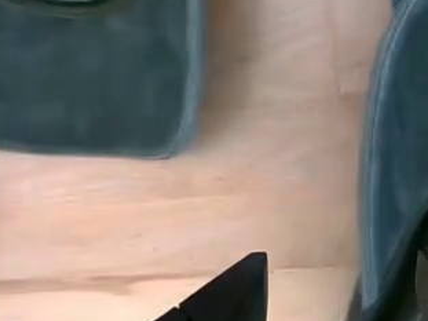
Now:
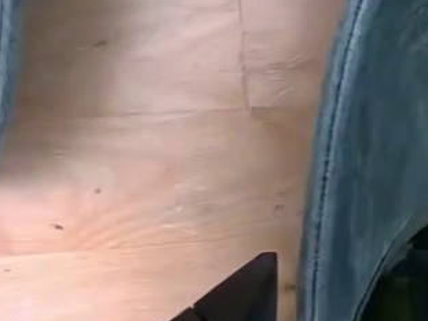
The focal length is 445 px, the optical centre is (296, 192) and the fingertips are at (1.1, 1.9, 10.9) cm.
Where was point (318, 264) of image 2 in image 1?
[369, 207]
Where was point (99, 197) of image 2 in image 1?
[245, 160]
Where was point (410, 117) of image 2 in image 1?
out of view
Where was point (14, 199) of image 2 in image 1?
[196, 162]
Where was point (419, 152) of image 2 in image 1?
out of view
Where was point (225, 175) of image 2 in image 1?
[324, 143]
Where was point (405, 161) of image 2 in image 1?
out of view
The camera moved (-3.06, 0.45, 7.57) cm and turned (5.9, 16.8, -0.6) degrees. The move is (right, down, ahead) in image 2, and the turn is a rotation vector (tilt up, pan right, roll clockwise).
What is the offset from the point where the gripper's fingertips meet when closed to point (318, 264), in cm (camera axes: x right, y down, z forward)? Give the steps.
Match in image 1: (369, 207)
Lens distortion: small
Without the rotation = (369, 207) rotated by (-5.9, -16.8, 0.6) degrees = (237, 253)
Disparity in x = 237 - 318 = -81 px
Pixels from centre = 237 - 296 = -59 px
Depth = (focal length * move right - pixels from centre * move ahead) / disparity = (445 * (-3.06) - (-59) * 7.57) / (-81) = (-1361.7 - (-446.63)) / (-81) = -915.07 / (-81) = 11.3 cm
Right of the camera = (x - centre x) * depth / focal length = (318 - 296) * 11.3 / 445 = 0.6 cm
Down from the camera = (y - centre y) * depth / focal length = (264 - 192) * 11.3 / 445 = 1.8 cm
From the fingertips = (right, down, depth) - fingertips = (0.6, 1.8, 11.3) - (1.1, 1.9, 10.9) = (-0.5, -0.1, 0.4) cm
Between the fingers? yes
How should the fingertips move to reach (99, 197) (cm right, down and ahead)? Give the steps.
Match in image 1: (245, 160)
Lens distortion: small
Without the rotation = (245, 160) rotated by (-5.9, -16.8, 0.6) degrees = (104, 204)
Disparity in y = 204 - 197 = 7 px, too small to triangulate
Depth ≈ 17.0 cm
Right of the camera = (x - centre x) * depth / focal length = (99 - 296) * 17.0 / 445 = -7.5 cm
Down from the camera = (y - centre y) * depth / focal length = (197 - 192) * 17.0 / 445 = 0.2 cm
From the fingertips = (right, down, depth) - fingertips = (-7.5, 0.2, 17.0) - (1.1, 1.9, 10.9) = (-8.6, -1.7, 6.1) cm
Between the fingers? no
